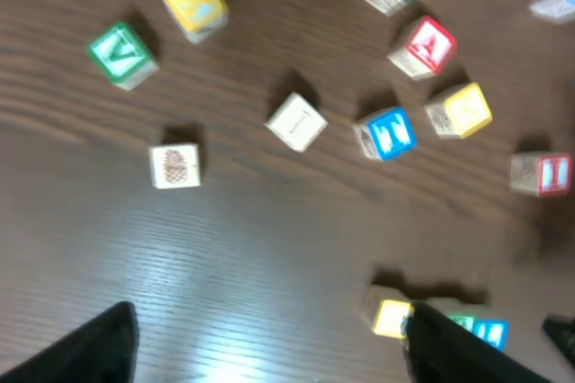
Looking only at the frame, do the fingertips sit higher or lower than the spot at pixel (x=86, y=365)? higher
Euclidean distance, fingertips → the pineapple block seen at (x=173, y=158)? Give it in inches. around 7.0 inches
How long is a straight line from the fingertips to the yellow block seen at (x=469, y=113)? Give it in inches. around 10.0 inches
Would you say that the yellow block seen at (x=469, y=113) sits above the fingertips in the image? yes
